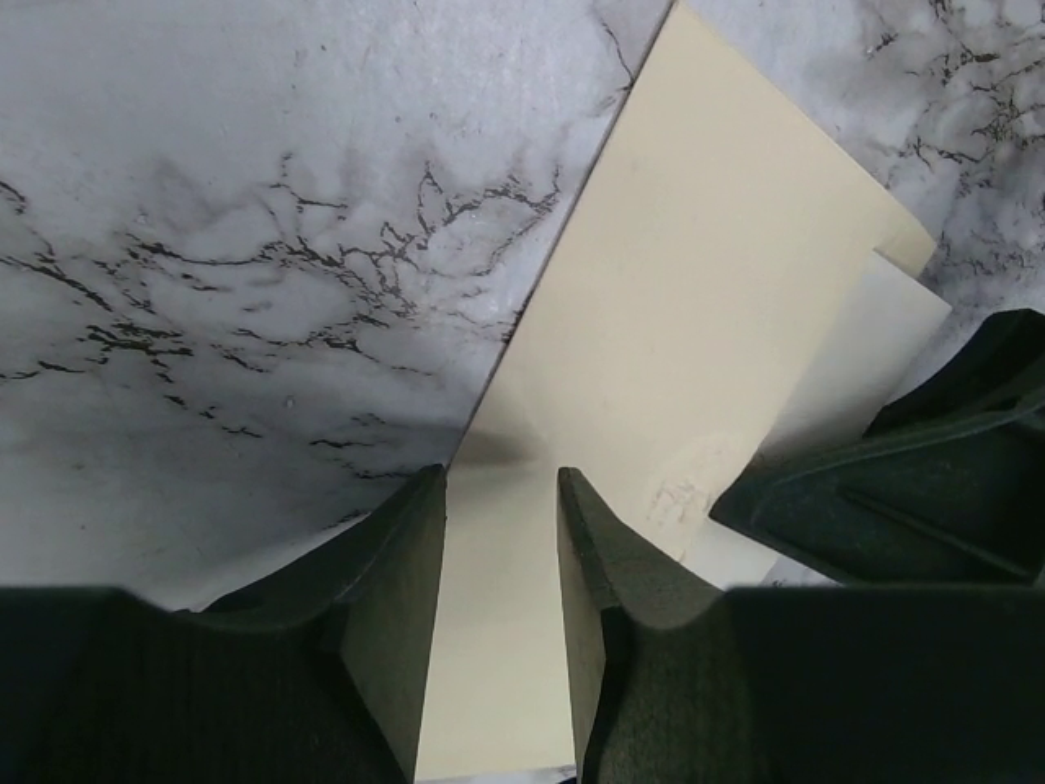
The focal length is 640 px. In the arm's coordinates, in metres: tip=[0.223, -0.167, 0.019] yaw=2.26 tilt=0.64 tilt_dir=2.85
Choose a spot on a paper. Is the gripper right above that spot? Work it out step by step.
Paper: at (720, 236)
Spot straight below the gripper: (478, 459)
Offset right in the image ≈ 0.070 m
Offset up in the image ≈ 0.046 m
Image right, in the arm's axes = (cos(yaw), sin(yaw)) = (cos(2.26), sin(2.26)) = (-0.636, 0.772)
Image up, in the arm's axes = (-sin(yaw), cos(yaw)) = (-0.772, -0.636)
Move = offset right × image right + offset up × image up = 0.070 × (-0.636, 0.772) + 0.046 × (-0.772, -0.636) = (-0.080, 0.025) m
New position = tip + move = (0.223, -0.167) + (-0.080, 0.025) = (0.143, -0.142) m
Distance to move = √((-0.080)² + 0.025²) = 0.084 m
Lined up (within 0.02 m)? 0.084 ≥ 0.02, so no
